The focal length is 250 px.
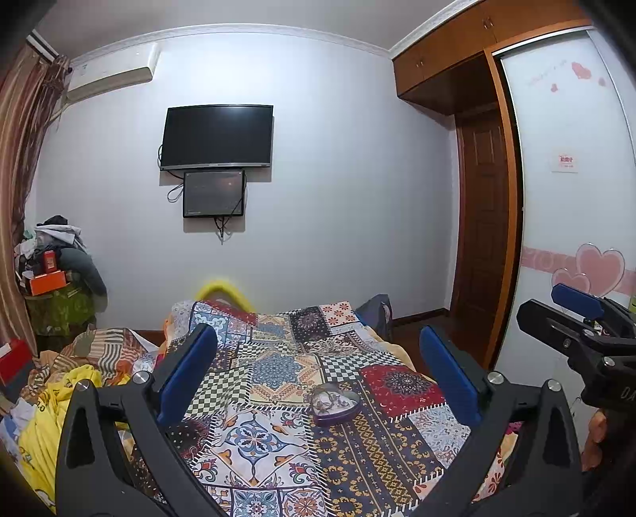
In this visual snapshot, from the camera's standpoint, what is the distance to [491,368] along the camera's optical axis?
1.065 meters

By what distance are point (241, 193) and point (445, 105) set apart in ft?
6.353

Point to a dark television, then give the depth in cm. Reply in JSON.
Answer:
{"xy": [217, 137], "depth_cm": 131.4}

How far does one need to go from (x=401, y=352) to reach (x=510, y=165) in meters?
1.070

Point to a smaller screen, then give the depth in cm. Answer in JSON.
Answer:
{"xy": [214, 194], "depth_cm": 136.8}

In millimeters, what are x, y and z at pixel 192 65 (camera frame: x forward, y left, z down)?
(1184, 922, -1390)

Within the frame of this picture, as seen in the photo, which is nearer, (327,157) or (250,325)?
(250,325)

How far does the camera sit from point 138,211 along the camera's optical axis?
1276 mm

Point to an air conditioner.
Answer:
(109, 76)

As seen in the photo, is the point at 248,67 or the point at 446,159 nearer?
the point at 248,67

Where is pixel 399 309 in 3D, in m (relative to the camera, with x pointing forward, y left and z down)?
(2.063, -0.715, 0.471)

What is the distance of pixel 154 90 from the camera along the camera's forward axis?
44.70 inches

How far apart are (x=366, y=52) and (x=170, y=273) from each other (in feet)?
7.799

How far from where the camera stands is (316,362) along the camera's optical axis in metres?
0.583

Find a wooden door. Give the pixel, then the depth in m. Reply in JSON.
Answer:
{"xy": [487, 231], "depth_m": 1.719}

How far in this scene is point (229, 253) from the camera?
153.1cm

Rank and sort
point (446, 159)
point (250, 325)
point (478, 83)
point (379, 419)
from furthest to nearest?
point (446, 159)
point (478, 83)
point (250, 325)
point (379, 419)

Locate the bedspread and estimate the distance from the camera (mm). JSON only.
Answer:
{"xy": [274, 446], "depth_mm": 314}

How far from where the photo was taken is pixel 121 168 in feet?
3.852

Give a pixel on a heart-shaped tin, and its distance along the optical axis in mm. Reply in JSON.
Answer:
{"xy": [336, 404], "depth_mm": 427}

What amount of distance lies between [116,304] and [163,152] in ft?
3.662

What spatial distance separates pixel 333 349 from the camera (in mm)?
795

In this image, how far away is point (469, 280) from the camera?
6.354 ft
